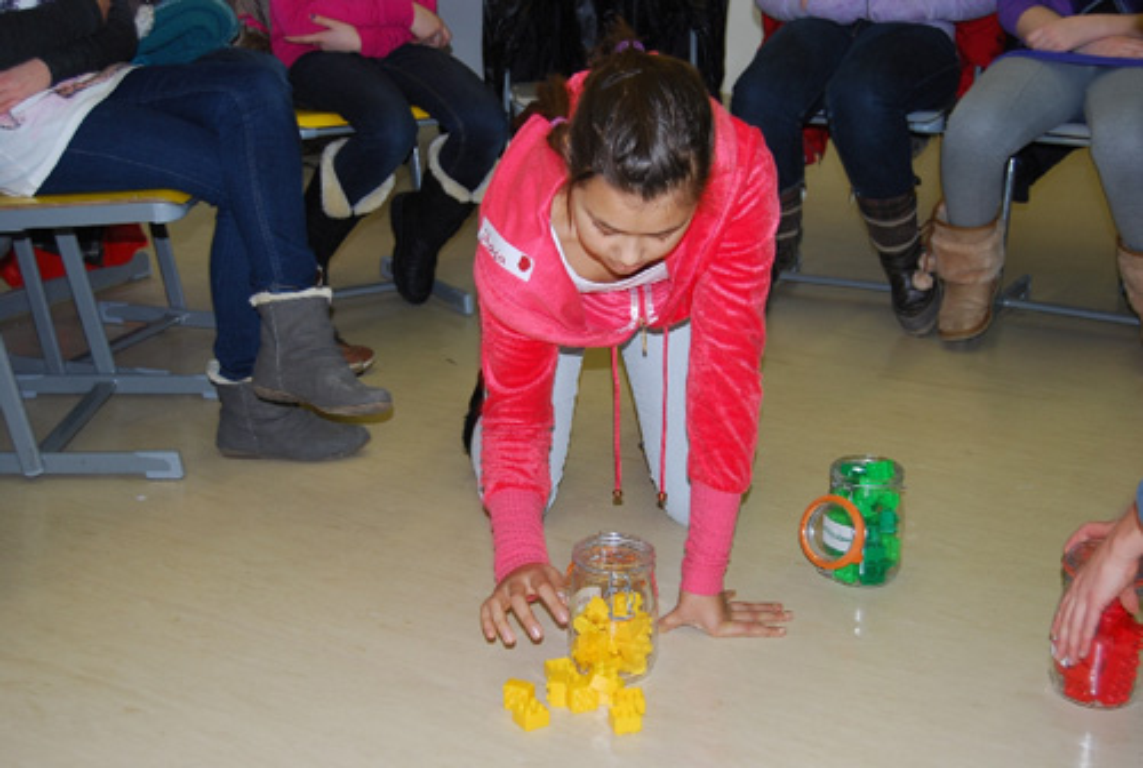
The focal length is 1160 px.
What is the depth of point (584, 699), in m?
1.36
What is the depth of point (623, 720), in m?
1.33
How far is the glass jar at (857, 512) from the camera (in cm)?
162.2
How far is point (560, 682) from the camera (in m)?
1.39
